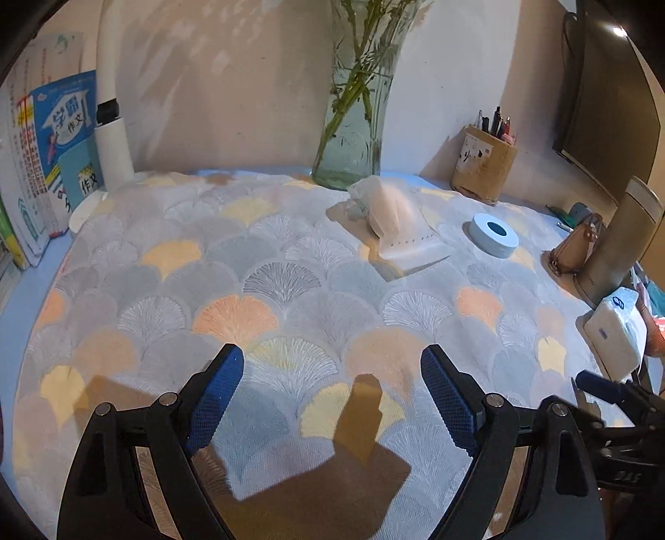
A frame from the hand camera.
which one is more distant the flat white sheet @ 416,249 or the cardboard pen holder @ 484,164 -> The cardboard pen holder
Which is farther out, the crumpled pale bag @ 387,206 or the light-blue tape roll @ 495,235? -> The light-blue tape roll
How much distance separates the camera from the fan-patterned cloth @ 258,266? A rough figure will do. -> 19 cm
Which is the closer of the two, the spot at 342,409 or the spot at 410,107? -> The spot at 342,409
how far is the light-blue tape roll @ 495,235 from the cardboard pen holder @ 484,164 in real life
A rough figure will do. -> 16 cm
distance from camera to the spot at 476,259? A rough figure will do. -> 24 cm
Which one is less deep in the scene, the spot at 452,396 or the spot at 362,356? -> The spot at 452,396
